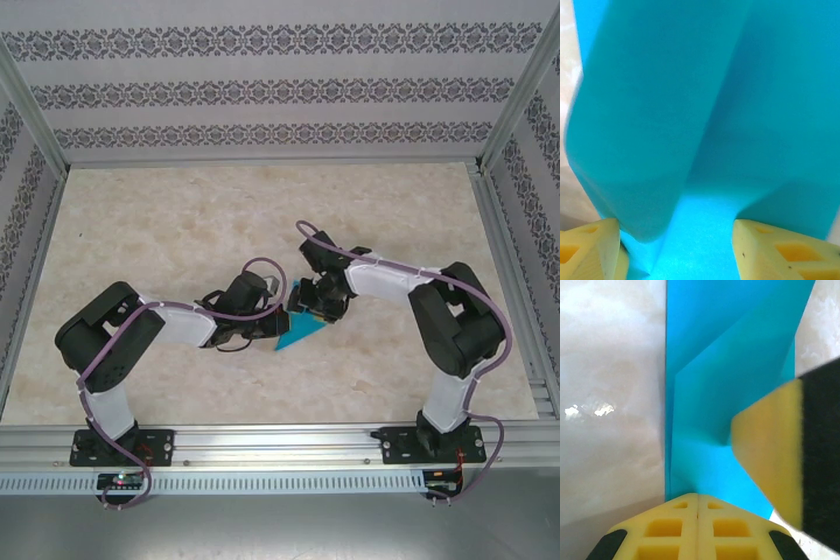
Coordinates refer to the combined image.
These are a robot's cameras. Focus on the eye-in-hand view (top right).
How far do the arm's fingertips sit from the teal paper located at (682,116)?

47 mm away.

